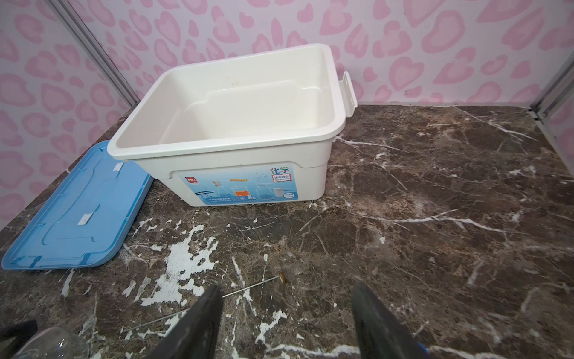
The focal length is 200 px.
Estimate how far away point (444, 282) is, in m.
0.27
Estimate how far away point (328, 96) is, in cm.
29.9
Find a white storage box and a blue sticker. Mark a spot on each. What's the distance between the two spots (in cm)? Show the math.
White storage box: pixel (232, 129), depth ~ 48.0 cm
Blue sticker: pixel (250, 183), depth ~ 32.5 cm
Offset across the image ~ 13.8 cm
Depth offset = 48.0 - 32.5 = 15.5 cm
Distance = sqrt(offset across the image**2 + depth offset**2) = sqrt(13.8**2 + 15.5**2) = 20.8 cm
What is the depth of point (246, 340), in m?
0.27
